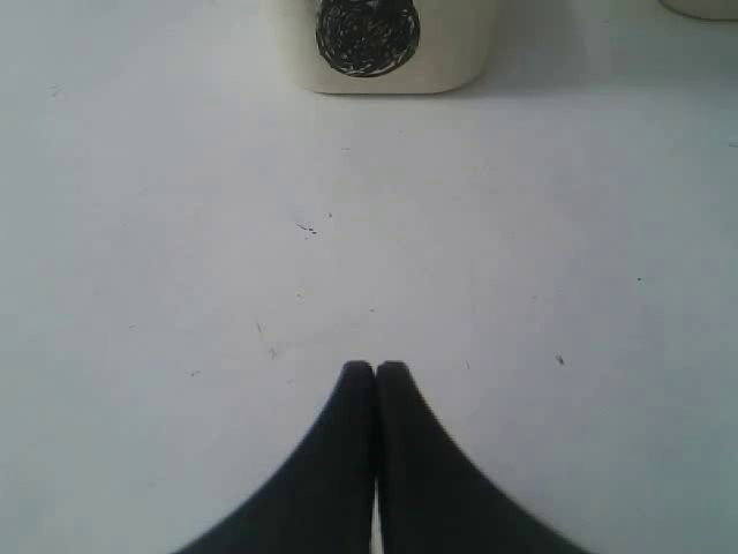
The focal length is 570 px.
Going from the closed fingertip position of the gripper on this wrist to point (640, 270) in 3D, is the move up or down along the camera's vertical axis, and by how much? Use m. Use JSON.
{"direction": "up", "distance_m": 0.022}

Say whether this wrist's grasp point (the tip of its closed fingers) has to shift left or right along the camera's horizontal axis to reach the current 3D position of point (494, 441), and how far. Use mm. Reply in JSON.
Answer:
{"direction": "right", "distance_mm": 50}

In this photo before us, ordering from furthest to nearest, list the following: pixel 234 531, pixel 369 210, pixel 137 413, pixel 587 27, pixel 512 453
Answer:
pixel 587 27, pixel 369 210, pixel 137 413, pixel 512 453, pixel 234 531

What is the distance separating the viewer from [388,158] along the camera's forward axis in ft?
1.193

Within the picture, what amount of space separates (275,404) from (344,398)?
160 mm

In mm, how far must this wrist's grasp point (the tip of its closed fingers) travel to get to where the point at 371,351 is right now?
145

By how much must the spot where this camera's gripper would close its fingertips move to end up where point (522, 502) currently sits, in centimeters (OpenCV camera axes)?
(5.7, 6.3, 9.6)

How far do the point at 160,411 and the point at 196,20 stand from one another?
1.254 feet

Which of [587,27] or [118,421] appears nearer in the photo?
[118,421]

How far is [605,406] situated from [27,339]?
26.9 cm

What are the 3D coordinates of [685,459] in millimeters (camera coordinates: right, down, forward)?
(124, 81, 223)

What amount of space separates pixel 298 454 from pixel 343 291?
0.683 ft

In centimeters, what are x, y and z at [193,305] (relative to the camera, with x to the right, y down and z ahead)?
(-8.8, 2.7, 28.8)

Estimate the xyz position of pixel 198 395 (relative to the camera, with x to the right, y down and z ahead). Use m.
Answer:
(-0.074, 0.064, 0.253)

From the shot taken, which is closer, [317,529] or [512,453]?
[317,529]

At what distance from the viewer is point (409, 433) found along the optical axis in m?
0.087

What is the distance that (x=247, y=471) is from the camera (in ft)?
0.750

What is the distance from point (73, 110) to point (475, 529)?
17.48 inches

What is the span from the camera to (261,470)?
0.751ft

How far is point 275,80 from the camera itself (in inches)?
17.13

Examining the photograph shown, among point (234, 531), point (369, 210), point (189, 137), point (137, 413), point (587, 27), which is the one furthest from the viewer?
point (587, 27)

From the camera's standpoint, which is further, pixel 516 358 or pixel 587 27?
pixel 587 27

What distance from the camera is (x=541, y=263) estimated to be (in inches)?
11.67

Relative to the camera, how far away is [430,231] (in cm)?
31.7

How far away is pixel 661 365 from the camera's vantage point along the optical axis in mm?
253

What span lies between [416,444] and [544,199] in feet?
0.891

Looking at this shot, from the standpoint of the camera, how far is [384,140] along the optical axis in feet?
1.237
